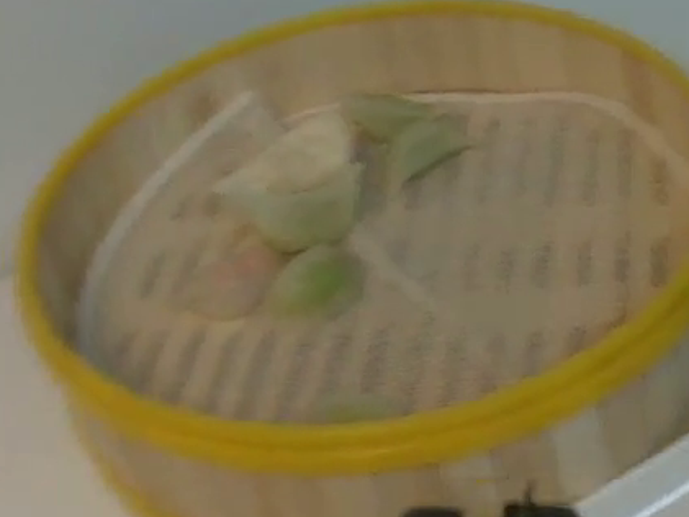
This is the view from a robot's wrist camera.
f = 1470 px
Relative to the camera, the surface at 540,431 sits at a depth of 428 millimeters.
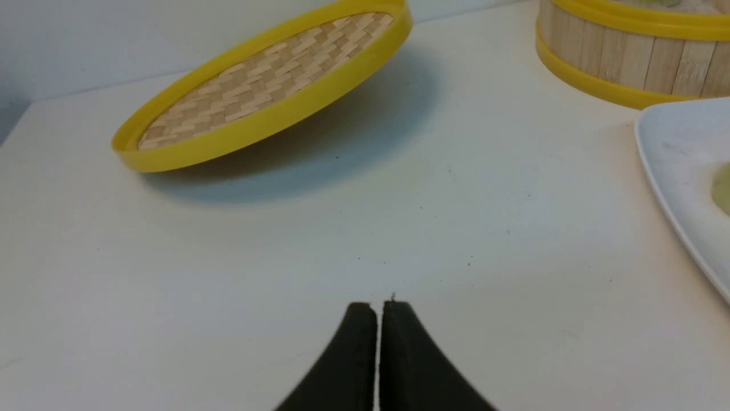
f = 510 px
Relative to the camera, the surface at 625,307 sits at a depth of 261 millimeters.
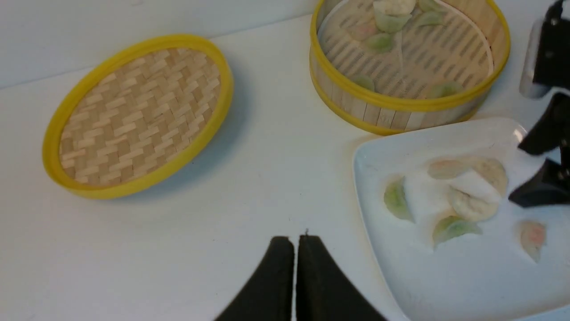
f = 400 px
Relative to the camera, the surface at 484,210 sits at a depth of 464 millimeters.
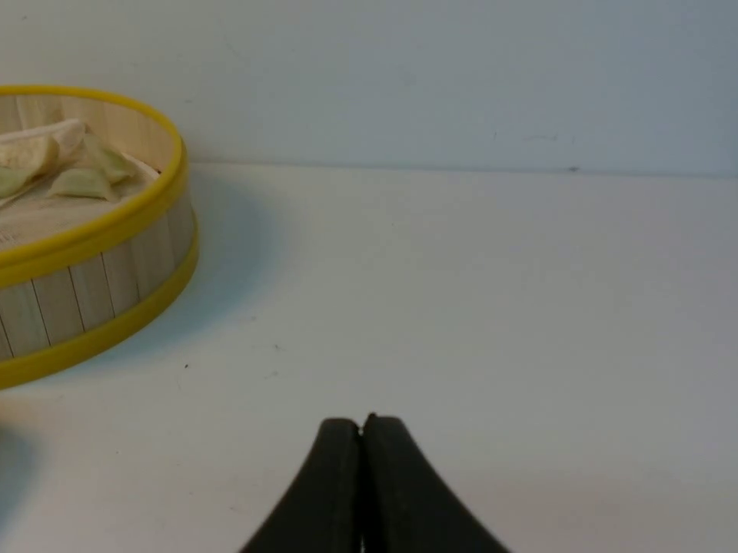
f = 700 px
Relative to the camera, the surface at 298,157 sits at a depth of 576 millimeters.
